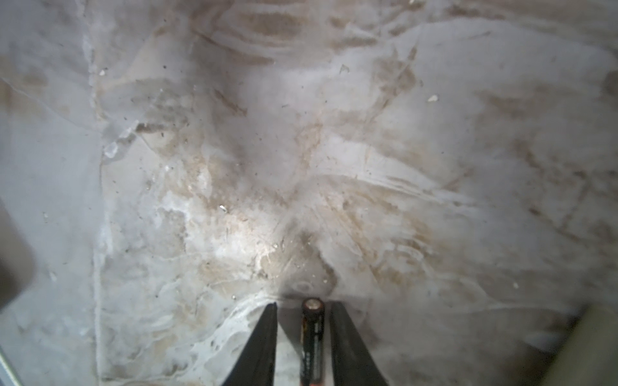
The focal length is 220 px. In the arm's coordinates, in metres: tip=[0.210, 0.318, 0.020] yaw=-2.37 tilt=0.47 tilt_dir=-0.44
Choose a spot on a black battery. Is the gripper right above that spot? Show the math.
Black battery: at (312, 330)
Going straight down, the gripper lands at: (301, 313)
Offset right in the image ≈ 0.005 m
Offset up in the image ≈ -0.006 m
Image right, in the arm's axes = (cos(yaw), sin(yaw)) = (cos(-2.37), sin(-2.37)) = (-0.717, -0.697)
Image up, in the arm's axes = (-sin(yaw), cos(yaw)) = (0.697, -0.717)
Move = offset right × image right + offset up × image up = 0.005 × (-0.717, -0.697) + (-0.006) × (0.697, -0.717) = (-0.008, 0.001) m
New position = tip + move = (0.210, 0.318) + (-0.008, 0.001) = (0.202, 0.319) m
Distance to move = √((-0.008)² + 0.001²) = 0.008 m
Lined up (within 0.02 m)? 0.008 < 0.02, so yes
